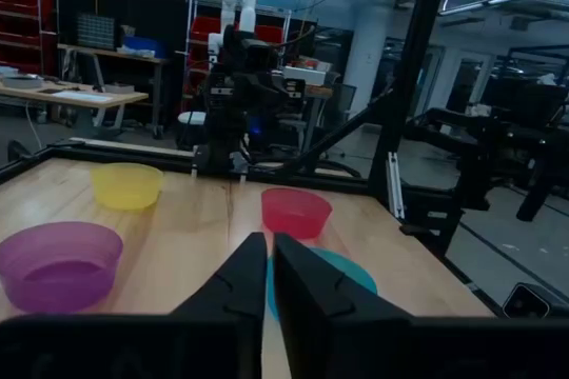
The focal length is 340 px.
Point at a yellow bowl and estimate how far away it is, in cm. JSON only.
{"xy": [128, 182], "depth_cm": 58.2}
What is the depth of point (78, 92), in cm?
204.5
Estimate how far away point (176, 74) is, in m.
3.766
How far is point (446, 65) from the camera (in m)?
4.531
